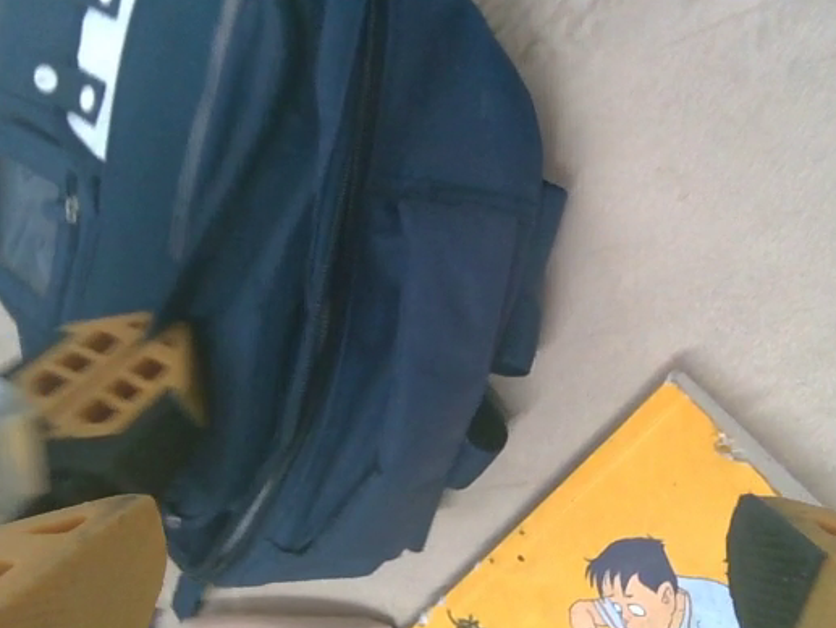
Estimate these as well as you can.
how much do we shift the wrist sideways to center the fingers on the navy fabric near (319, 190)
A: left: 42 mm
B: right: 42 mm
A
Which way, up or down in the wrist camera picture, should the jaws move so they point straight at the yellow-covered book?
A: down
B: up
A
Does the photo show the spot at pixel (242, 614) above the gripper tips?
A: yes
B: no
B
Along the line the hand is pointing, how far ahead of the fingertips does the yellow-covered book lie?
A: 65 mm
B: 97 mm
B
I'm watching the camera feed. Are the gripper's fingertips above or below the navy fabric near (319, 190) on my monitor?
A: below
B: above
A
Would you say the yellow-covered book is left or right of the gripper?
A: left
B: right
B
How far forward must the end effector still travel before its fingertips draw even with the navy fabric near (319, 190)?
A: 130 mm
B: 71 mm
A
